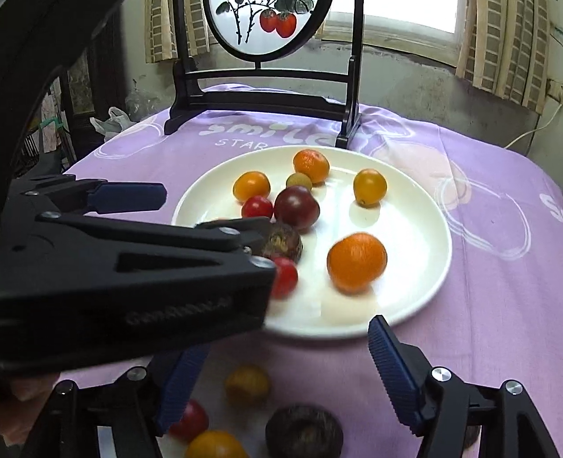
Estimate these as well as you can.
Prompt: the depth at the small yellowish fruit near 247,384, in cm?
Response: 13.9 cm.

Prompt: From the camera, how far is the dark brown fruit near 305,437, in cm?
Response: 11.5 cm.

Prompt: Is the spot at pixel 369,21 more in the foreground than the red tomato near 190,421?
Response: No.

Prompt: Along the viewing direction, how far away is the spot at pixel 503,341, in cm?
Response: 15.7 cm.

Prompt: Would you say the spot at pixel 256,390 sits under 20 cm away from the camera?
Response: Yes.

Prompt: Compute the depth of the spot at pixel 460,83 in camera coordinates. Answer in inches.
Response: 28.6 in.

